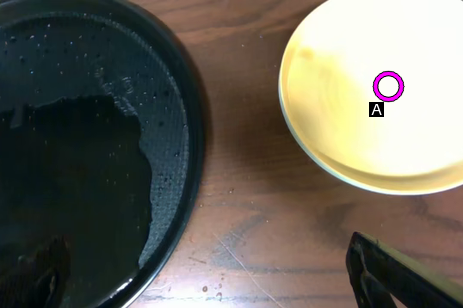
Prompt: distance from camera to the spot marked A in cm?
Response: 26

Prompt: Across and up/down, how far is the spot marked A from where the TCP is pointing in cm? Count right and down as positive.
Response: 17, -2

